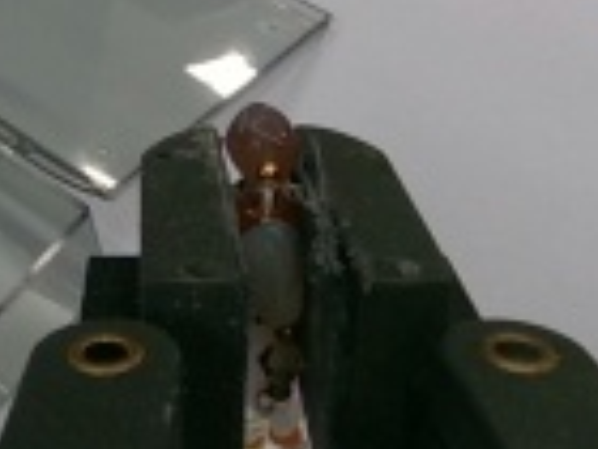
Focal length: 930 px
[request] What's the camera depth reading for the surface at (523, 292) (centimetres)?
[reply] ~28.7 cm
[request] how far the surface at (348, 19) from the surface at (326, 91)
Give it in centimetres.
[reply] ~3.4 cm
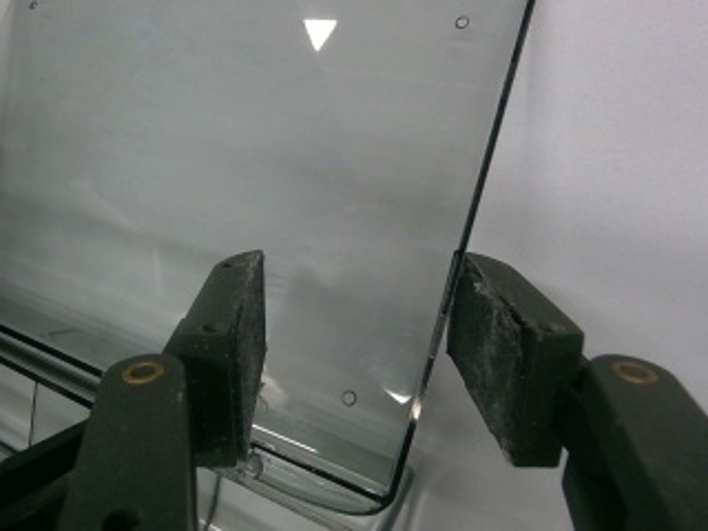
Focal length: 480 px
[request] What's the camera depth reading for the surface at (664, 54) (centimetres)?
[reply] ~10.7 cm
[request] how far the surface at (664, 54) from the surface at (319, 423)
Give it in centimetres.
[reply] ~12.3 cm
